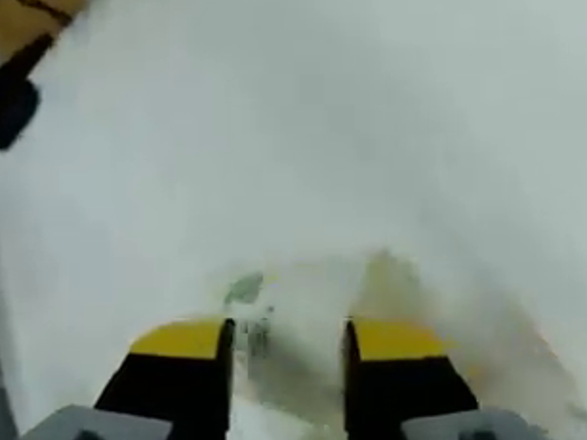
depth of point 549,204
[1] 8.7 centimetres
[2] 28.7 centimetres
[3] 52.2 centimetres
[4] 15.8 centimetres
4

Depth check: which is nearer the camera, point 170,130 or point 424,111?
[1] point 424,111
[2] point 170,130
1

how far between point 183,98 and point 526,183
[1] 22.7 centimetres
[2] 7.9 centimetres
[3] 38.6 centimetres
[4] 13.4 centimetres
1

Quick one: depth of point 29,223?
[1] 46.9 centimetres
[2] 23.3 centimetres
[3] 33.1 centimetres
3

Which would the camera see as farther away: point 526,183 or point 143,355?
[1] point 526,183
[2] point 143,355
1

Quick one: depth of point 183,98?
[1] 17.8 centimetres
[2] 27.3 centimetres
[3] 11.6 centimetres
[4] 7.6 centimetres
2

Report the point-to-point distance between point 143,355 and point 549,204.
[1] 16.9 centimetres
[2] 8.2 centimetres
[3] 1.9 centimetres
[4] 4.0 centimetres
1

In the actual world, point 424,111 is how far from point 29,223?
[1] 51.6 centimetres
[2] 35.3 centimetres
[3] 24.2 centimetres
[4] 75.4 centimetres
2

